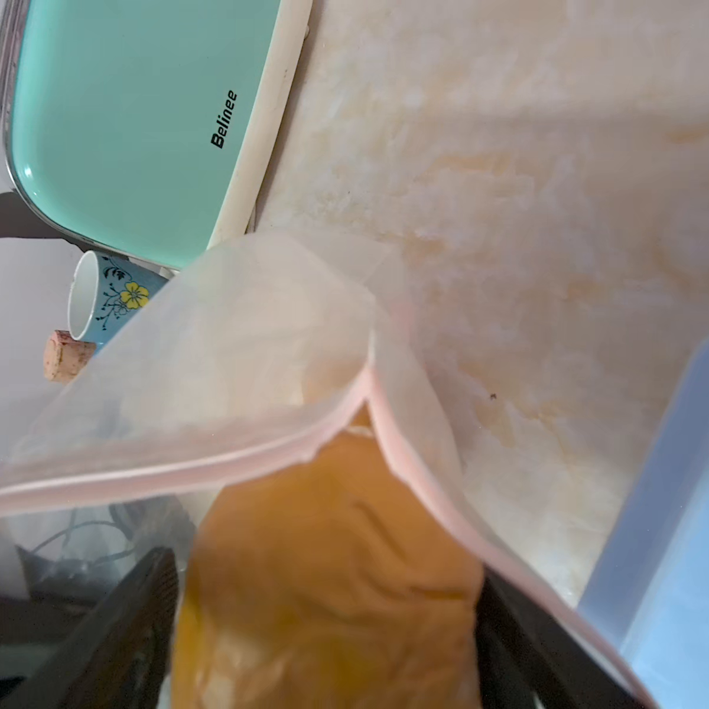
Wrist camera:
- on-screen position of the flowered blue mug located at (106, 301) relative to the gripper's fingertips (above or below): above
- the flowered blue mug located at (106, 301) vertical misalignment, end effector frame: 43 mm down
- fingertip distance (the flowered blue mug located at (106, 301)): 340 mm
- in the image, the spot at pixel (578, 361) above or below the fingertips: above
